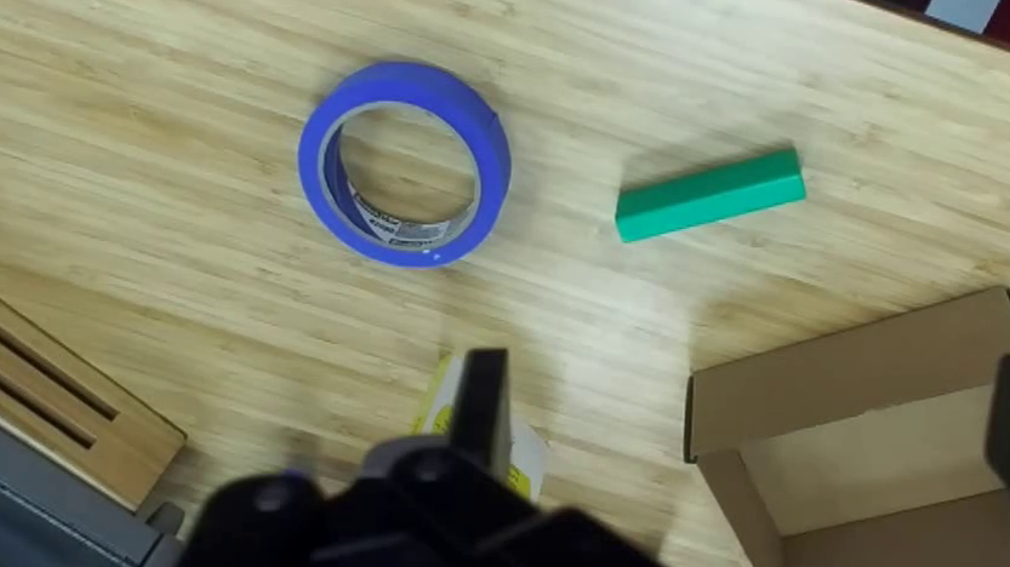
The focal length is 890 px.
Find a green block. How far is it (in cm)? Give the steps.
Position in the image: (754, 183)
Opposite edges: (616, 218), (801, 172)
Size in the image = sqrt((801 - 616)^2 + (218 - 172)^2) = 191 px
Actual size ≈ 8.9 cm
Distance from the camera = focal length * actual size / size in the image = 890 * 8.9 / 191 = 41.5 cm
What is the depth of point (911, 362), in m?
0.432
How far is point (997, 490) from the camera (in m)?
0.518
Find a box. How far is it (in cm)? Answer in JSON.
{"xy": [889, 383], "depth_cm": 42.6}
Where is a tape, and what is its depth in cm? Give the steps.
Position in the image: (393, 84)
Opposite edges: (328, 94), (485, 235)
Size in the image = sqrt((485 - 328)^2 + (235 - 94)^2) = 211 px
Actual size ≈ 10.0 cm
Distance from the camera = focal length * actual size / size in the image = 890 * 10.0 / 211 = 42.2 cm
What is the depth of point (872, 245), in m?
0.458
